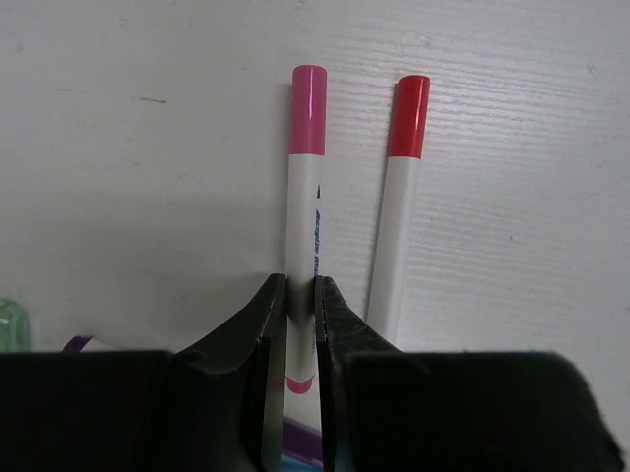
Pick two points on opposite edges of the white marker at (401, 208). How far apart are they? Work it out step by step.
True span ≈ 1.3 cm
Opposite edges: (382, 206), (413, 210)
Span in pixels = √((413 − 382)² + (210 − 206)²) = 31 px
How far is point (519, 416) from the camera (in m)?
0.031
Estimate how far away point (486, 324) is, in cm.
16.7
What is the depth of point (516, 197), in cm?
15.9
